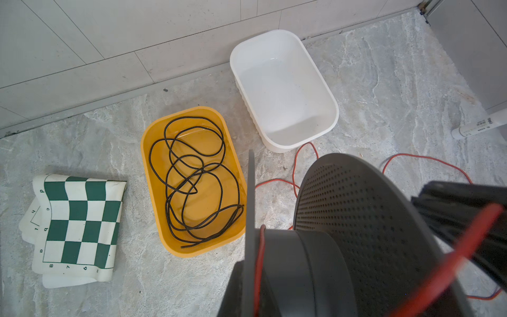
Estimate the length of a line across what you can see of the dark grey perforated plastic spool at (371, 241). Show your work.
True size ≈ 10.4 cm
Edges: (313, 164), (410, 293)
Apparent size = sqrt((410 - 313)^2 + (293 - 164)^2) = 161 px
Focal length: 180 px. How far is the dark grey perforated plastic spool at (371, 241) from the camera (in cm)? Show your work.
Depth = focal length * true size / apparent size = 180 * 10.4 / 161 = 11.6 cm
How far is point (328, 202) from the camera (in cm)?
13.3
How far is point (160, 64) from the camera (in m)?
0.416
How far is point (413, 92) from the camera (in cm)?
43.4
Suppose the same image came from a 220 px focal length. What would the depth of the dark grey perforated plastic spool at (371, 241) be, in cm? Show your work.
Depth = focal length * true size / apparent size = 220 * 10.4 / 161 = 14.2 cm
